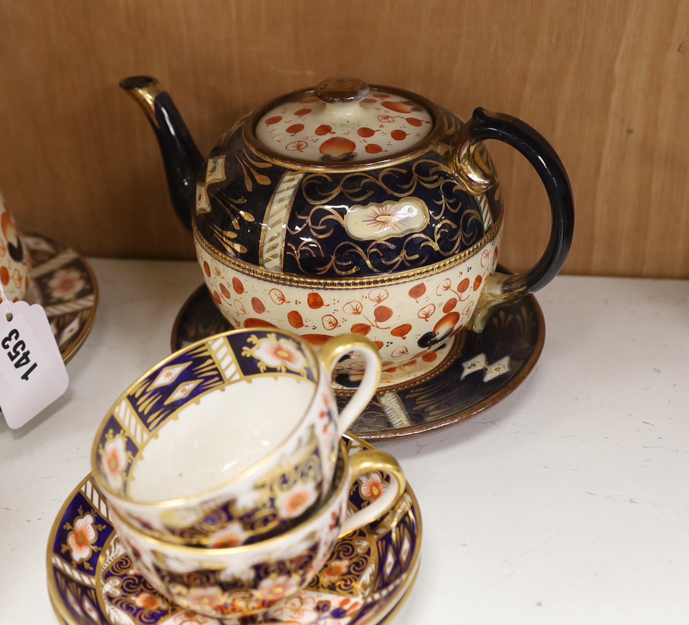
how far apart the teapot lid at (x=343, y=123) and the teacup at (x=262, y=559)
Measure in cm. 22.9 cm
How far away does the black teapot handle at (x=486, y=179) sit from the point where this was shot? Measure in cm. 57.7 cm
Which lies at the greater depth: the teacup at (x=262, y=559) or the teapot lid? the teapot lid
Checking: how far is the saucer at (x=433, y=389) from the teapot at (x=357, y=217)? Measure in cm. 11.4 cm
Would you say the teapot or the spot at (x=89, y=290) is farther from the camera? the spot at (x=89, y=290)
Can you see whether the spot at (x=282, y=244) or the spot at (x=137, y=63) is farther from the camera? the spot at (x=137, y=63)
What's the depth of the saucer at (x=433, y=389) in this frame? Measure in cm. 61.0 cm
